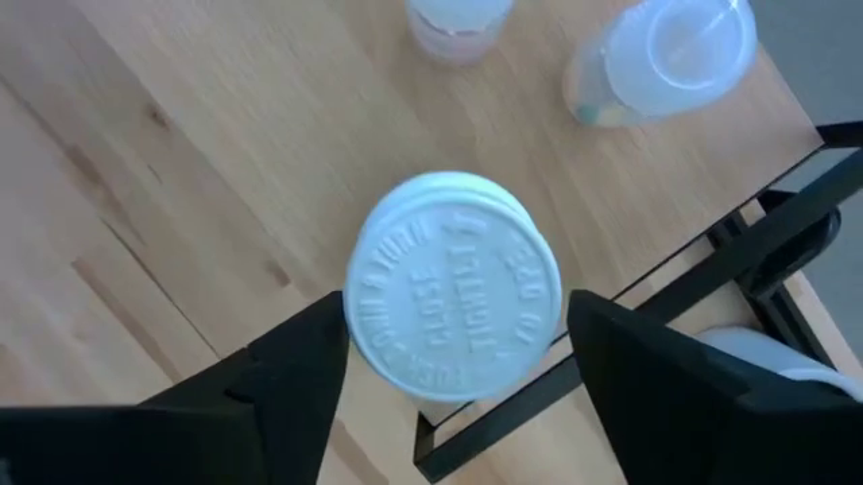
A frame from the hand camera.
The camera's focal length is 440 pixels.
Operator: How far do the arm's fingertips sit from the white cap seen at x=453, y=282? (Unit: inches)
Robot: approx 0.8 in
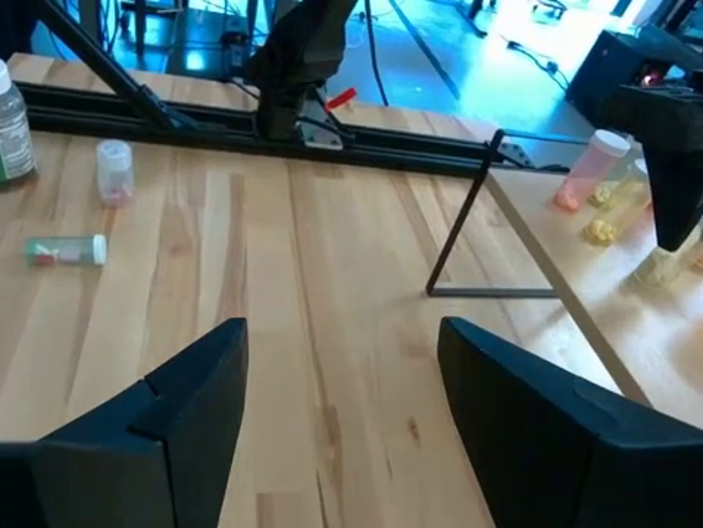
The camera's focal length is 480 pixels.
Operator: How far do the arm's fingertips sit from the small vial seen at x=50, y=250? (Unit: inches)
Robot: approx 15.2 in
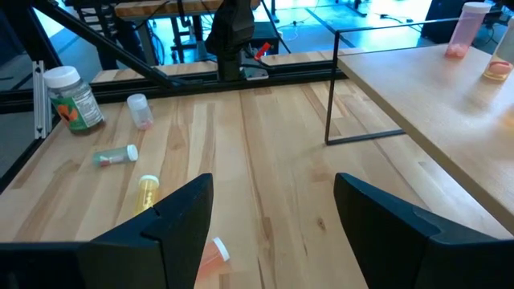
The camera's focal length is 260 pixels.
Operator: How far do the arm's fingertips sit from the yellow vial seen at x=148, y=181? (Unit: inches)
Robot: approx 11.5 in
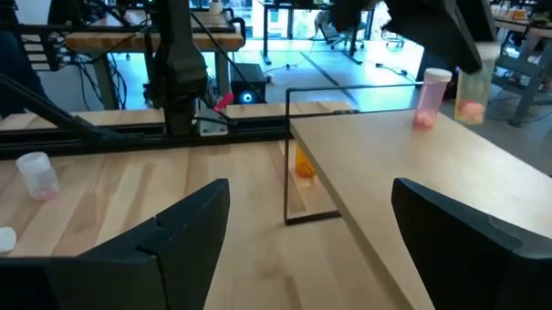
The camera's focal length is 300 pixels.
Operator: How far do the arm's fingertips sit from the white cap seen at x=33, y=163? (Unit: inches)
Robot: approx 17.1 in
